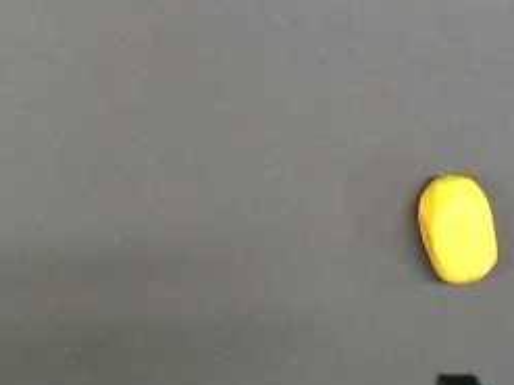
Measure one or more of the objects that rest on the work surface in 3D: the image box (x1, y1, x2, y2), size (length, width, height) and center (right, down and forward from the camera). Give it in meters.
yellow oval object: [418, 175, 497, 285], [0.078, 0.050, 0.041], [0.144, 0.026, 0.596] m

